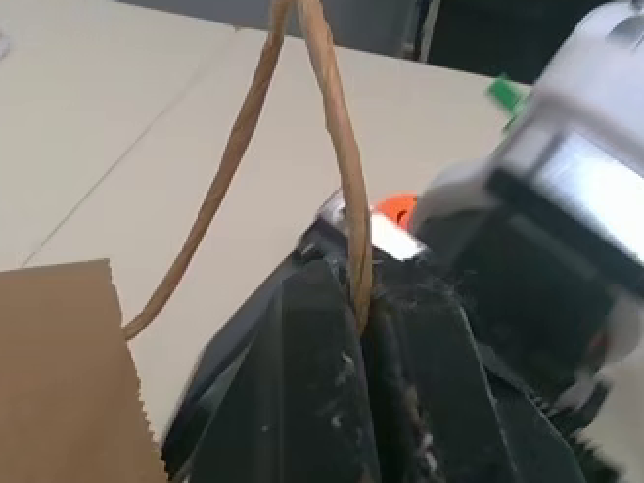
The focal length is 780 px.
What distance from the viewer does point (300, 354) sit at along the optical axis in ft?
0.221

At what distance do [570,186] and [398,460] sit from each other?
86mm

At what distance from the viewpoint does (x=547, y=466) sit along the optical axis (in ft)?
0.210

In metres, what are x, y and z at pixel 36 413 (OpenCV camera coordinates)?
(-0.042, 0.025, 0.112)

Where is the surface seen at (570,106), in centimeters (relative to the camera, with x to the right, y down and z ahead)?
(4.3, -2.4, 13.5)

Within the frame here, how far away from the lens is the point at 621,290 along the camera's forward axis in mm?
136

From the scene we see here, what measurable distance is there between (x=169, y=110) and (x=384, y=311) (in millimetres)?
491

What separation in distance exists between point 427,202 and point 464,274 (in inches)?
1.35

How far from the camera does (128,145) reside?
19.58 inches

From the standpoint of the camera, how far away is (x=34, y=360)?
116 mm

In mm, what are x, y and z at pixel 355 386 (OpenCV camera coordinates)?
(3, 12, 65)

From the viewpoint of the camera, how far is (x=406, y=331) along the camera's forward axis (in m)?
0.071

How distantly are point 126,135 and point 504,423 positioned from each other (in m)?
0.471

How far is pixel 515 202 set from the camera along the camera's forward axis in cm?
14.0

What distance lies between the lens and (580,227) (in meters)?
0.135

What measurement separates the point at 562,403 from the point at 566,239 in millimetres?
34

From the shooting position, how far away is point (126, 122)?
0.522 metres
